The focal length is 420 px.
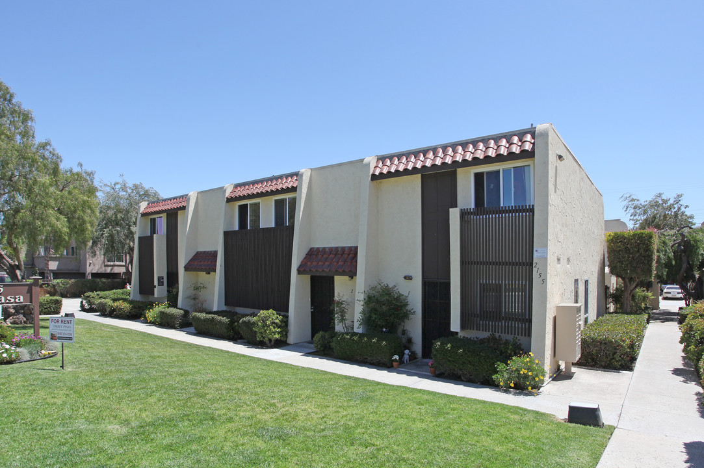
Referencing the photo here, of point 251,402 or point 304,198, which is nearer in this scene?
point 251,402

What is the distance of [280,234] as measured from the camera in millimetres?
15242

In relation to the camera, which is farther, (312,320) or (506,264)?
(312,320)

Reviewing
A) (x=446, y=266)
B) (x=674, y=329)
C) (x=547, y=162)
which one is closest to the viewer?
(x=547, y=162)

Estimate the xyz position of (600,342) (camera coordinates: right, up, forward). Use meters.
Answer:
(6.55, -2.86, 11.07)

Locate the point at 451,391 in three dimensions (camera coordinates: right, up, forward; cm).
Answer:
(211, -334, 891)

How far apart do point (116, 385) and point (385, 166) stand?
28.6 feet

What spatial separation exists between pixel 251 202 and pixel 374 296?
7426 millimetres

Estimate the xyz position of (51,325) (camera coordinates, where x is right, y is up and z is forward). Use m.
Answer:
(-6.62, -2.01, 9.27)

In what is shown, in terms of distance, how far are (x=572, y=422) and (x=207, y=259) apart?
15.4 metres

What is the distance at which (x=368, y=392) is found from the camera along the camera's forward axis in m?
8.32

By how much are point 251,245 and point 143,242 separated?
29.9ft

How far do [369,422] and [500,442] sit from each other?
6.09 feet

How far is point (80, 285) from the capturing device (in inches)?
1326

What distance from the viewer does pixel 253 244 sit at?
16.2 m

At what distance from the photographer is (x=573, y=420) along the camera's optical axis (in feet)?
22.5

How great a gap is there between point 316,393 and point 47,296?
63.3 ft

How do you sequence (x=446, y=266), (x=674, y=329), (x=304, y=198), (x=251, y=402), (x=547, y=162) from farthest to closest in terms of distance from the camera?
1. (x=674, y=329)
2. (x=304, y=198)
3. (x=446, y=266)
4. (x=547, y=162)
5. (x=251, y=402)

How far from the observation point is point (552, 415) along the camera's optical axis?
24.0ft

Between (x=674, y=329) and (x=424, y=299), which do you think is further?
(x=674, y=329)

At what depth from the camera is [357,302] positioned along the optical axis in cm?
1251

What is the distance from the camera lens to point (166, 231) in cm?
2155

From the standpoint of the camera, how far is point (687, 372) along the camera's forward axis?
1044cm
